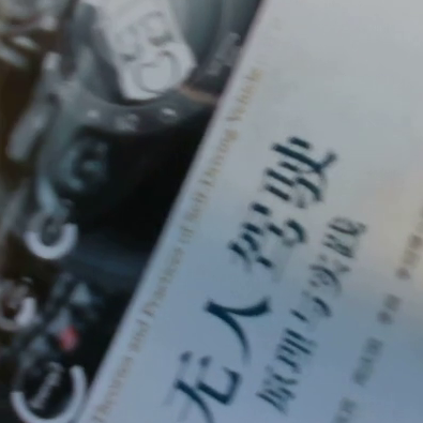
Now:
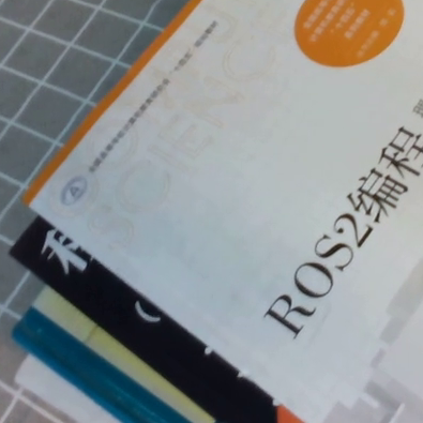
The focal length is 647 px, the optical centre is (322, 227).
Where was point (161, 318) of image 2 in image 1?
out of view
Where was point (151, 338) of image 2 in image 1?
out of view
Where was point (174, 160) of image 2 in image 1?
out of view
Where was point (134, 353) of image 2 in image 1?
out of view
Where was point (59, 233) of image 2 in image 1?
out of view
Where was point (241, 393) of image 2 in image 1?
out of view
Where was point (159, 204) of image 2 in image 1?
out of view
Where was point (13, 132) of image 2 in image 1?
out of view
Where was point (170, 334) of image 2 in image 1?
out of view
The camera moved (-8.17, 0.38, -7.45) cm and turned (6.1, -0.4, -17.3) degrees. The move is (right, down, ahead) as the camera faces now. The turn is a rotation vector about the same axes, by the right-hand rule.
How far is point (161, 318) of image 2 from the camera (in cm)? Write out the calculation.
Same point in image 1: out of view, so can't triangulate
Depth ≈ 28.2 cm
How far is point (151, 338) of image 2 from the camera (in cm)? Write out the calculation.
Same point in image 1: out of view, so can't triangulate
Depth ≈ 28.3 cm
